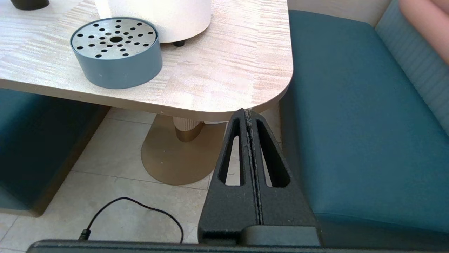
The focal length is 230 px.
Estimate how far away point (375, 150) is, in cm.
68.9
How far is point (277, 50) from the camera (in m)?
0.442
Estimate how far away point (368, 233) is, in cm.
61.8
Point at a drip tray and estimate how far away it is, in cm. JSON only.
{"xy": [116, 52], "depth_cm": 30.5}
